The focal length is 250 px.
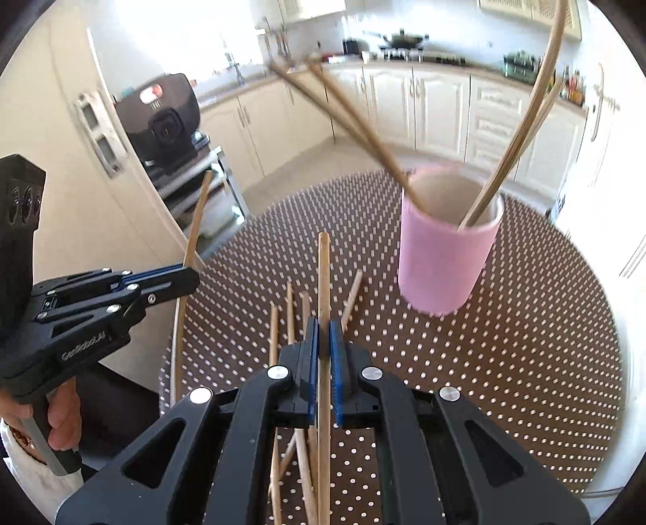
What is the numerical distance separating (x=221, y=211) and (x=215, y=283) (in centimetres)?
69.2

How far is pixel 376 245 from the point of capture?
0.864ft

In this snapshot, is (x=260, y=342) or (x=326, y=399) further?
(x=260, y=342)

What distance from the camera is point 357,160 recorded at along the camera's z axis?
1.79m

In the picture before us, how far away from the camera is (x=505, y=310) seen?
0.602 ft

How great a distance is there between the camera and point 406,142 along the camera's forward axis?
168.9 cm

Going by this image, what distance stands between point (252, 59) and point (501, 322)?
97.38 inches

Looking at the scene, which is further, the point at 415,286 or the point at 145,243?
the point at 145,243

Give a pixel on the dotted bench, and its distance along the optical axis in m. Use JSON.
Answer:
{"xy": [525, 363], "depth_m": 0.146}

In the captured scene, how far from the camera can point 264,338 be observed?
0.705 ft

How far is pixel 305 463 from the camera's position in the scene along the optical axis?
0.429 ft

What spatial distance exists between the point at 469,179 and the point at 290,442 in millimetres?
238

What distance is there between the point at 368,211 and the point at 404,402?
10.46 inches

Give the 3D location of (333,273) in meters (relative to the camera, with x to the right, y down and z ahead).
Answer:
(0.011, 0.011, 0.250)

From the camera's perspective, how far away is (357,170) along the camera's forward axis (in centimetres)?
167.8

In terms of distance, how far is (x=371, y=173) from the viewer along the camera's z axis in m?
0.36

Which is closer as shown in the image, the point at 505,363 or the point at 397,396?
the point at 397,396

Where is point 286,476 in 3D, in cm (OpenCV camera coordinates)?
(-2.7, 15.6, 13.1)
